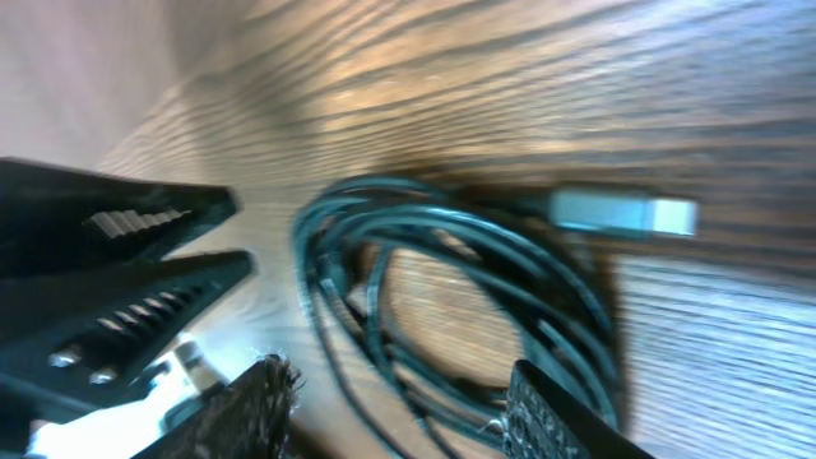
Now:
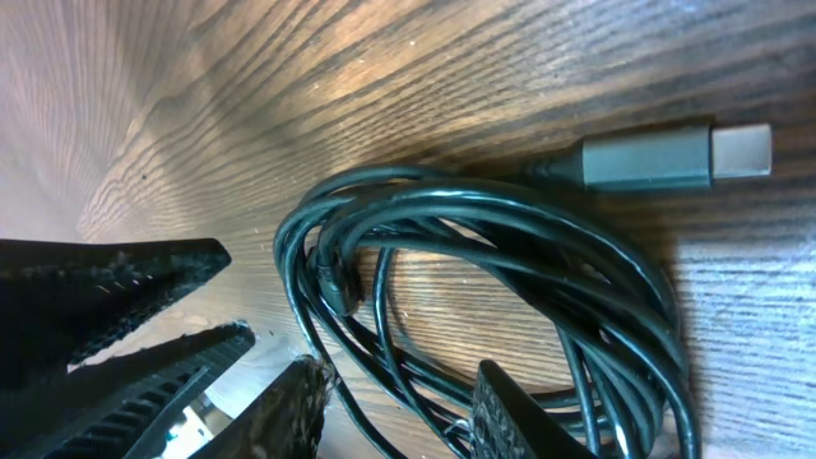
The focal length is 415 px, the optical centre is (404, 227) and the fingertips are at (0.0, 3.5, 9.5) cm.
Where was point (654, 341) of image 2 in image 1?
[594, 356]
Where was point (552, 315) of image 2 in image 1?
[517, 321]
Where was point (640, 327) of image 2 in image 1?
[585, 341]
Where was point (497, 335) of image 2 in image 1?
[473, 332]
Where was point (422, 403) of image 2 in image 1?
[400, 382]
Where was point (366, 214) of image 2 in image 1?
[376, 215]
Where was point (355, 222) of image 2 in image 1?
[365, 220]
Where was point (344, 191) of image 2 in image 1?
[360, 192]
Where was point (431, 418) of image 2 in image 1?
[406, 396]
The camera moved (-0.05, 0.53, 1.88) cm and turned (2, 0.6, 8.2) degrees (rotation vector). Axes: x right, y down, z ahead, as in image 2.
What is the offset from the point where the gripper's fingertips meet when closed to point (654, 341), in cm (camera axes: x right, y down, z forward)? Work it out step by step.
In image 1: (594, 356)
Lens distortion: small
With the camera's turn undone = (594, 356) rotated by (-2, -0.6, -8.2) degrees = (608, 343)
Disparity in x = 608 - 654 = -46 px
Pixels from centre = 608 - 404 = 204 px
Depth = (focal length * move right - pixels from centre * move ahead) / disparity = (415 * (-0.05) - 204 * 1.88) / (-46) = (-20.75 - 383.52) / (-46) = -404.27 / (-46) = 8.8 cm
Right of the camera = (x - centre x) * depth / focal length = (654 - 404) * 8.8 / 415 = 5.3 cm
Down from the camera = (y - centre y) * depth / focal length = (341 - 227) * 8.8 / 415 = 2.4 cm
From the fingertips = (right, down, depth) - fingertips = (5.3, 2.4, 8.8) - (0.0, 3.5, 9.5) = (5.3, -1.1, -0.7) cm
Would closing now pinch that exact spot? no
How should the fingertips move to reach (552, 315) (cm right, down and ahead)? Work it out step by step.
In image 1: (517, 321)
Lens distortion: small
With the camera's turn undone = (517, 321) rotated by (-2, -0.6, -8.2) degrees = (527, 319)
Disparity in x = 527 - 552 = -25 px
Pixels from centre = 527 - 404 = 123 px
Depth = (focal length * move right - pixels from centre * move ahead) / disparity = (415 * (-0.05) - 123 * 1.88) / (-25) = (-20.75 - 231.24) / (-25) = -251.99 / (-25) = 10.1 cm
Right of the camera = (x - centre x) * depth / focal length = (552 - 404) * 10.1 / 415 = 3.6 cm
Down from the camera = (y - centre y) * depth / focal length = (315 - 227) * 10.1 / 415 = 2.1 cm
From the fingertips = (right, down, depth) - fingertips = (3.6, 2.1, 10.1) - (0.0, 3.5, 9.5) = (3.6, -1.4, 0.6) cm
Would closing now pinch that exact spot? maybe
